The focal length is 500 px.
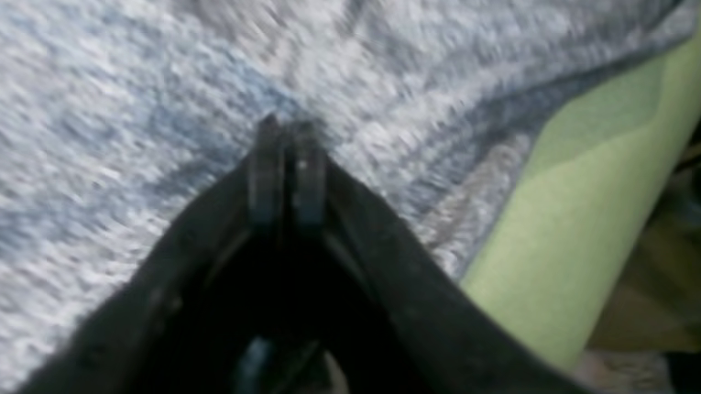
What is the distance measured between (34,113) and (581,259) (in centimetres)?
17.5

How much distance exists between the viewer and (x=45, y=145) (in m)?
0.11

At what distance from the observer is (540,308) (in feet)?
0.56

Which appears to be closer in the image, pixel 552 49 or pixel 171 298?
pixel 171 298

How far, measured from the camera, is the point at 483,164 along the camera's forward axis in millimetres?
153

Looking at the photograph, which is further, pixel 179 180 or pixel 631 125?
pixel 631 125

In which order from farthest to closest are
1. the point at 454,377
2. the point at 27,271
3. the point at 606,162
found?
the point at 606,162 → the point at 27,271 → the point at 454,377

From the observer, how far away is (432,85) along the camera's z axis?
14.8 centimetres

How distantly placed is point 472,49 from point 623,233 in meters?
0.09

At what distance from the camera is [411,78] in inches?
6.00

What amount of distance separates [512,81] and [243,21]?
8.1 cm

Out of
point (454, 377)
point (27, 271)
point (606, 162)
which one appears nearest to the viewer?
point (454, 377)

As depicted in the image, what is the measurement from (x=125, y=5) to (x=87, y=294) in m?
0.07

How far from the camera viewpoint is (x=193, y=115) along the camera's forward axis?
11.9 centimetres

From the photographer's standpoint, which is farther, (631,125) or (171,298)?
(631,125)

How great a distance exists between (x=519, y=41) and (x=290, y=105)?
0.274ft

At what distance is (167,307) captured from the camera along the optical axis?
0.216ft

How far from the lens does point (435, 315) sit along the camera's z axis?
6.7 centimetres

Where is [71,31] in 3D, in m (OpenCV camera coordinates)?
(-0.068, -0.041, 0.114)

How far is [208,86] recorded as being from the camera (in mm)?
120

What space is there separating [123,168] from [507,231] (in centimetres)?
11.9

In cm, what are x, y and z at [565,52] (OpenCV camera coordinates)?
(6.9, -4.7, 17.0)

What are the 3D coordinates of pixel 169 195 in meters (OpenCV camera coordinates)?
(-0.044, 0.000, 0.115)
